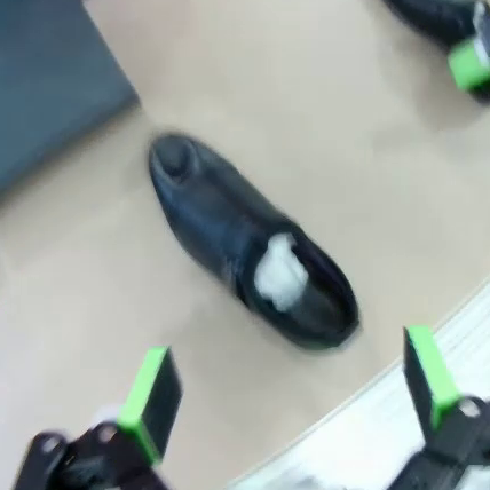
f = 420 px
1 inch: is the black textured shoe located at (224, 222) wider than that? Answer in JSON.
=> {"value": true}
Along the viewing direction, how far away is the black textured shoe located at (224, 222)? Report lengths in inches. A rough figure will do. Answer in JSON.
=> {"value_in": 14}
